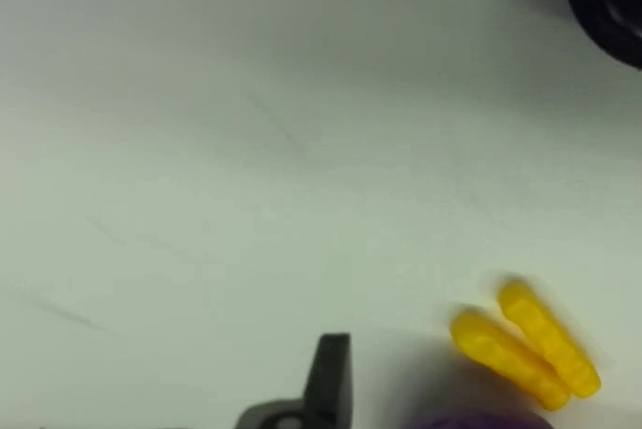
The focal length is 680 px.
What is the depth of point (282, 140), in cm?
23.2
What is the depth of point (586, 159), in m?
0.239
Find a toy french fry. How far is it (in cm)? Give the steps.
Location: (526, 310)
Opposite edges: (504, 285), (595, 391)
Size in the image = sqrt((595 - 504)^2 + (391 - 285)^2) = 140 px
Physical size ≈ 5.4 cm
Distance from the camera = focal length * physical size / size in the image = 680 * 5.4 / 140 = 26.2 cm
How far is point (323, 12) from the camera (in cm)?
21.7
